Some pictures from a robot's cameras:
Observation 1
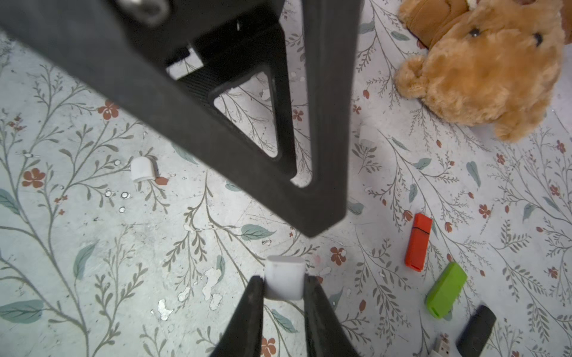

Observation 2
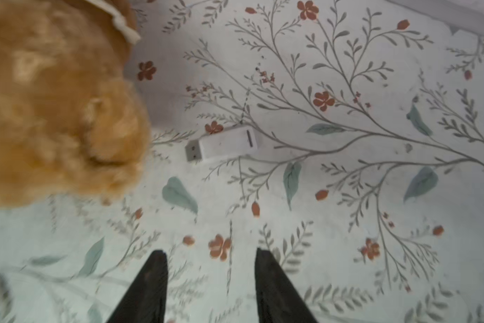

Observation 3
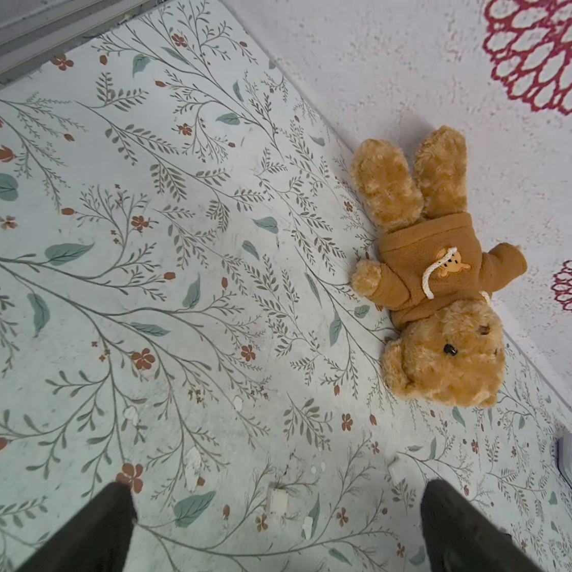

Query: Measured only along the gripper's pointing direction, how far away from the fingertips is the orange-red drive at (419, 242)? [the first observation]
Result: 0.098 m more.
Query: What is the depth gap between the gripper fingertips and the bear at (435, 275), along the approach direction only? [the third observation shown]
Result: 0.314 m more.
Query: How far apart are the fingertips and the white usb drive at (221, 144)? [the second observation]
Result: 0.094 m in a straight line.
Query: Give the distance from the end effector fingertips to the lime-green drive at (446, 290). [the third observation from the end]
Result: It's 0.207 m.
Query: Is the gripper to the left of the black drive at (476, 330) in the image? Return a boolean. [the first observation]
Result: true
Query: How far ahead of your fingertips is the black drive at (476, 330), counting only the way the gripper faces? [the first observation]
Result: Roughly 0.054 m ahead of the tips.
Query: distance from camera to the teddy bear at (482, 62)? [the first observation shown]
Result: About 0.192 m.
